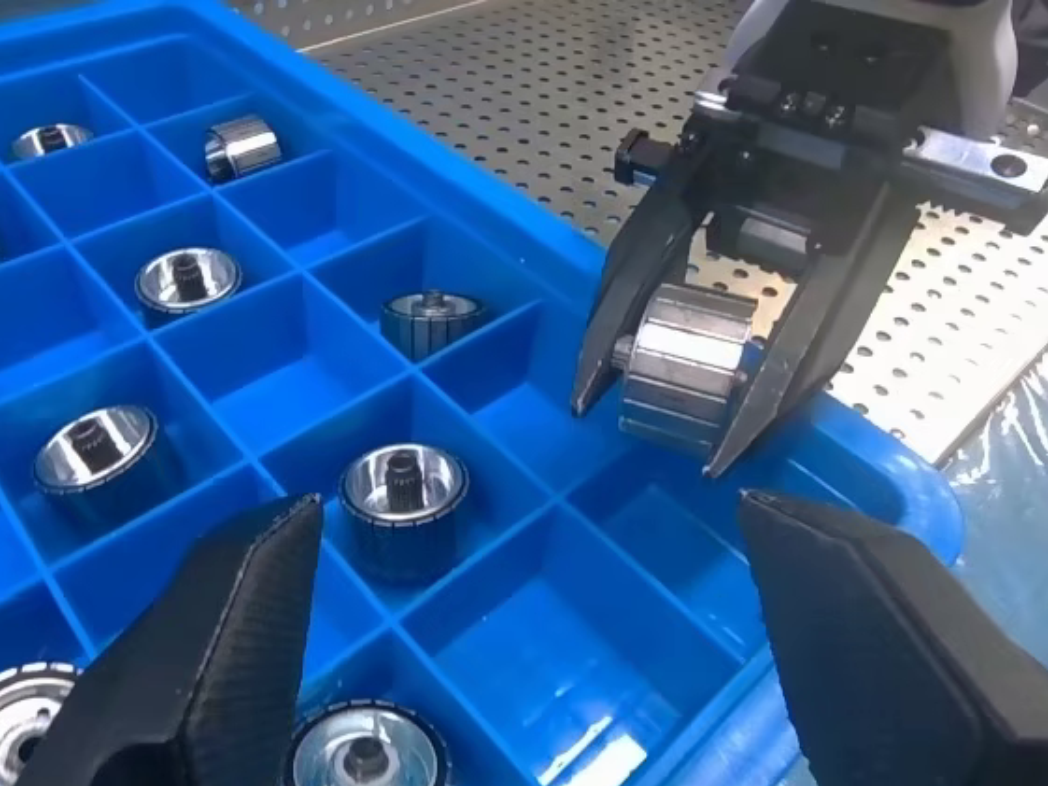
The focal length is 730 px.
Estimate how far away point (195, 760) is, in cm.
6.1
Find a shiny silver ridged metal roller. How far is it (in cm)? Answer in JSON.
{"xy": [241, 148], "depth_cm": 28.5}
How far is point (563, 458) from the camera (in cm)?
22.5
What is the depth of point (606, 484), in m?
0.20
